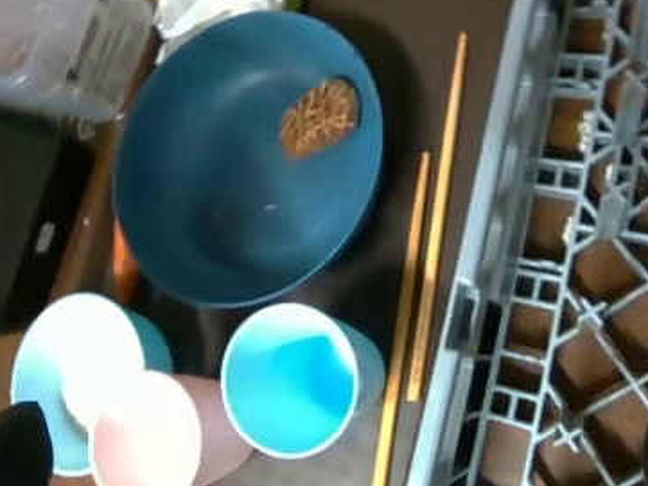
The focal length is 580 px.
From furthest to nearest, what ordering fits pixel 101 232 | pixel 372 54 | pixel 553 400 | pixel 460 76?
pixel 101 232
pixel 372 54
pixel 460 76
pixel 553 400

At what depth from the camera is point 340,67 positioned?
38.6 centimetres

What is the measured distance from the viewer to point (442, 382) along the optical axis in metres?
0.254

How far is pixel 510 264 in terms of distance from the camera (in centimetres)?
31.9

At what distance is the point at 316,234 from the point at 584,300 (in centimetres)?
17.2

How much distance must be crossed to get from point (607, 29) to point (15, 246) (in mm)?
490

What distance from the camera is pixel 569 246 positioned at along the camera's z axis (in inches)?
12.58

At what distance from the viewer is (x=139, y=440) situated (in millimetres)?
343

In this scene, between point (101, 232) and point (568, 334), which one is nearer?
point (568, 334)

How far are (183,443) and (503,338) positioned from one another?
189mm

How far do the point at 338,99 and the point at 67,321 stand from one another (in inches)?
9.99

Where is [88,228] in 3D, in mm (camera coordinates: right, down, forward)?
(-193, -12, 487)

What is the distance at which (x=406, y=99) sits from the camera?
391 millimetres

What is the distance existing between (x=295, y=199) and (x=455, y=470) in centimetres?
20.3

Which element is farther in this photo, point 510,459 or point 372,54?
point 372,54

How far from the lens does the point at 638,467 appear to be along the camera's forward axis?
29.2cm

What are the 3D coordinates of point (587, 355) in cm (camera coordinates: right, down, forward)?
(14.6, 6.2, 31.5)

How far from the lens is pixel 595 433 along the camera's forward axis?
30.8 cm

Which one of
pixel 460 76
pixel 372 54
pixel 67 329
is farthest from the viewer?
pixel 67 329

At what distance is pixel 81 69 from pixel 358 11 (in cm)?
21.4

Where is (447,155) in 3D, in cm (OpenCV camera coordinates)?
(7.9, -5.6, 36.8)

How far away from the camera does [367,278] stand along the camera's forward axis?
0.379m

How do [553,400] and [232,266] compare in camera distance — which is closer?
[553,400]
